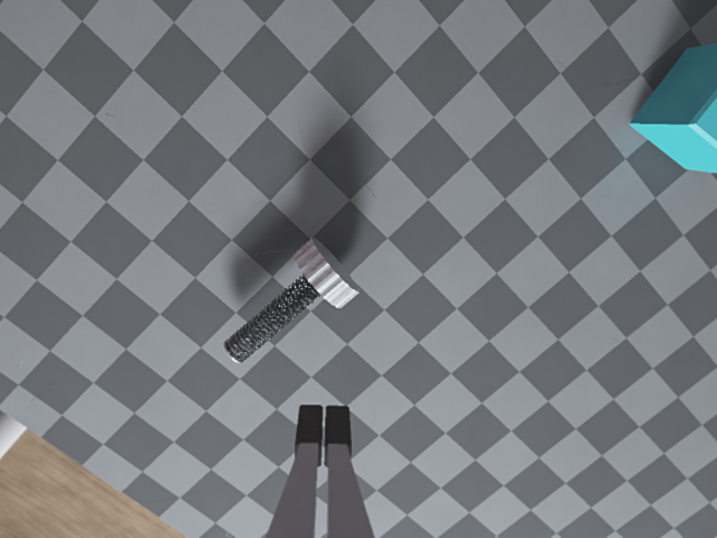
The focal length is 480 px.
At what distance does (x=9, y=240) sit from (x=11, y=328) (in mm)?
39

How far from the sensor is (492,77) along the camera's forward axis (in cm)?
19.1

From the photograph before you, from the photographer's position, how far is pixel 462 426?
238mm

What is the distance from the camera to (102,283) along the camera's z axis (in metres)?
0.196

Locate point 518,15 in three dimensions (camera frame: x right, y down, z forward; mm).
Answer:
(59, -95, 185)

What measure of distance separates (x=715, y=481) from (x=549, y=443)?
0.097 metres

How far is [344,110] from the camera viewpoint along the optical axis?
0.615 feet

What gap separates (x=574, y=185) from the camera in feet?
0.683

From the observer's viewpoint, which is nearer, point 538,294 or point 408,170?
point 408,170

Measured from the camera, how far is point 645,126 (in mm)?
194

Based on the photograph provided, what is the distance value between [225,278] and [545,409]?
0.539 feet

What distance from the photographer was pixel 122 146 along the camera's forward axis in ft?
0.594

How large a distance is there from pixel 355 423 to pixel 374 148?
0.127m

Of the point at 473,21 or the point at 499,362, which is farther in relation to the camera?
the point at 499,362

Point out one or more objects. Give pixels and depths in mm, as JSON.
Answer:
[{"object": "bolt", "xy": [295, 298], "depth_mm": 188}]

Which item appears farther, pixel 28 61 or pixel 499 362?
pixel 499 362

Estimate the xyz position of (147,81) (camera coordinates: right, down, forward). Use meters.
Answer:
(-0.079, -0.070, 0.175)

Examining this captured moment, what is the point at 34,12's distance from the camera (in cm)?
16.4
